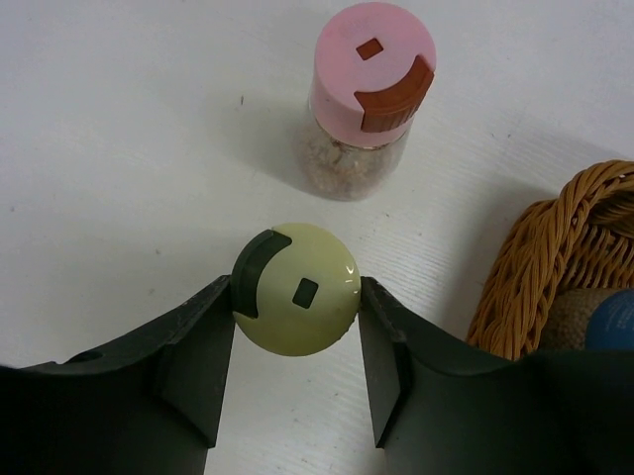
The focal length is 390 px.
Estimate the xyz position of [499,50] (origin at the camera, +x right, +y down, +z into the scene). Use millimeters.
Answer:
(129, -130, 259)

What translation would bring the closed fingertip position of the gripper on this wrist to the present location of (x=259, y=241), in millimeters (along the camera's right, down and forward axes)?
(-14, -17, -10)

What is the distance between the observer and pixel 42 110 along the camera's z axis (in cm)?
25.1

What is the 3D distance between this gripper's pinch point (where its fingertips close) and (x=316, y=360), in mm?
102

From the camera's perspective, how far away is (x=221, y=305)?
0.408 feet

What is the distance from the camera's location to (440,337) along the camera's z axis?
3.37 inches

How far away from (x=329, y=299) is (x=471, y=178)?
16.2 centimetres

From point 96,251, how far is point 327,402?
171 millimetres

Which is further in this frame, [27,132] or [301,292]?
[27,132]

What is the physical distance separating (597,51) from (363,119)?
226 millimetres

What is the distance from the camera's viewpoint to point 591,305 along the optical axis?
0.650ft

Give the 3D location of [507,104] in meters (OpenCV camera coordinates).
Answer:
(0.132, -0.092, 0.255)

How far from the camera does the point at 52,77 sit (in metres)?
0.253

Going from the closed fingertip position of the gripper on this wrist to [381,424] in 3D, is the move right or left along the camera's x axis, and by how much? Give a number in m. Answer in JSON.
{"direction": "right", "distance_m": 0.024}

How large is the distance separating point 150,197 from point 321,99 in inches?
5.67

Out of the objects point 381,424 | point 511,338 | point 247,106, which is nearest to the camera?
point 381,424

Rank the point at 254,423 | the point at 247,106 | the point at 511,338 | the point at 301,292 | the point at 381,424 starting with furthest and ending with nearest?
1. the point at 247,106
2. the point at 254,423
3. the point at 511,338
4. the point at 301,292
5. the point at 381,424

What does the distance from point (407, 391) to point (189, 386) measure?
52mm

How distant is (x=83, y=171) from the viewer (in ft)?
0.808

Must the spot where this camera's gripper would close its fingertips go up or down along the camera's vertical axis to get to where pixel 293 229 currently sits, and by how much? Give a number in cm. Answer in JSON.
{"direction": "up", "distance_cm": 2.2}

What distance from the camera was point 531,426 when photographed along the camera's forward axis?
3.8 cm

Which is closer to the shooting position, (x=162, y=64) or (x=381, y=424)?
(x=381, y=424)

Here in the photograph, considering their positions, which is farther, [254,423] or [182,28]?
[182,28]

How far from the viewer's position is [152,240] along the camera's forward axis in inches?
9.51

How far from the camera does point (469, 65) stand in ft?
0.845

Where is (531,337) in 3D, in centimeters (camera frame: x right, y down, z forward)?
(10.4, 4.5, 17.9)

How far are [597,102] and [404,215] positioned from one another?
0.154m
